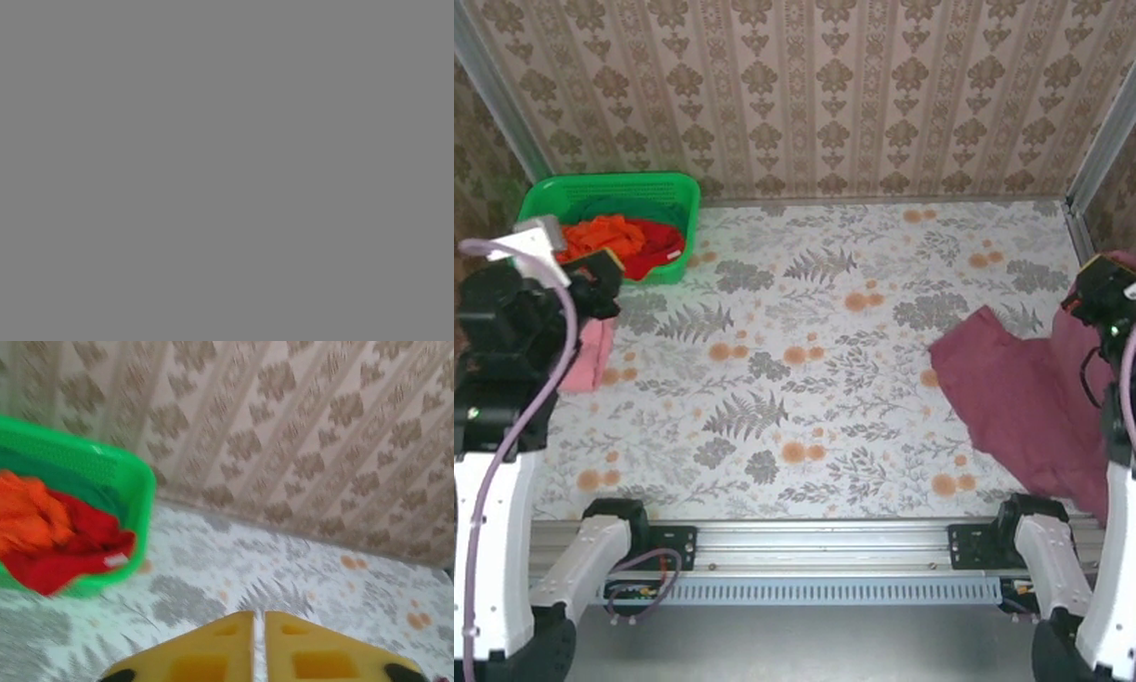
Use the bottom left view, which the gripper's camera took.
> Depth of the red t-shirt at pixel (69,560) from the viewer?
roughly 0.426 meters
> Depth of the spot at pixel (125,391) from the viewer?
roughly 0.584 meters
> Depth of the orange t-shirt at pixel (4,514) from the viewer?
roughly 0.419 meters
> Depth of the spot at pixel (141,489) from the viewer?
roughly 0.594 meters
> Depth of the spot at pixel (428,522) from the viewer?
roughly 0.846 meters
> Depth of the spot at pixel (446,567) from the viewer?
roughly 0.968 meters
